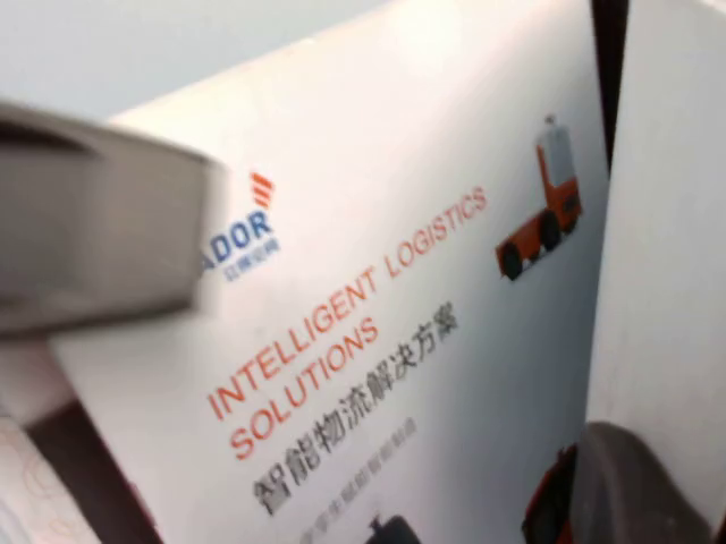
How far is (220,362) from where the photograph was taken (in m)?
0.145

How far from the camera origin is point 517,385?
0.223 metres

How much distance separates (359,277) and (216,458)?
55mm

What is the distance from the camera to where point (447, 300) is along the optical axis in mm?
195

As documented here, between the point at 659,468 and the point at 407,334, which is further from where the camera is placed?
the point at 407,334

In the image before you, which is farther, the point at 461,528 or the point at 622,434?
the point at 461,528

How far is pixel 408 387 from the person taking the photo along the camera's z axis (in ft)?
0.612

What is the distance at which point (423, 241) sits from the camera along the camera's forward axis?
186 millimetres

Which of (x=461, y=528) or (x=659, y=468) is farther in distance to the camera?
(x=461, y=528)

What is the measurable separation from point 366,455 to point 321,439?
1.7 centimetres

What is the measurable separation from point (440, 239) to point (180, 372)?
0.276 ft

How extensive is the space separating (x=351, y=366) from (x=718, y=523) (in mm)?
97

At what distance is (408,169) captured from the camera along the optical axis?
0.588ft

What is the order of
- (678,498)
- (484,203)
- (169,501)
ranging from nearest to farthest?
1. (678,498)
2. (169,501)
3. (484,203)

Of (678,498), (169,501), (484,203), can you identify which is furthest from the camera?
(484,203)

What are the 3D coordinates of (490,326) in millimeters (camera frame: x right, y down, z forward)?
(42, 14, 210)

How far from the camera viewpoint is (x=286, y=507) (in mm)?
159

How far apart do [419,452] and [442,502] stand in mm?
20

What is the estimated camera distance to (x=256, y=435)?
0.501 feet

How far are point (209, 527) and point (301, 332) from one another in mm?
46

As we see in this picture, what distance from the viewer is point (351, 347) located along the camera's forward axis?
0.559 ft

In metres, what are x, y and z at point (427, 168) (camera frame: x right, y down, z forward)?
(0.020, -0.030, 0.184)

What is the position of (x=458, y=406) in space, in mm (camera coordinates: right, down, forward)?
(31, 37, 202)
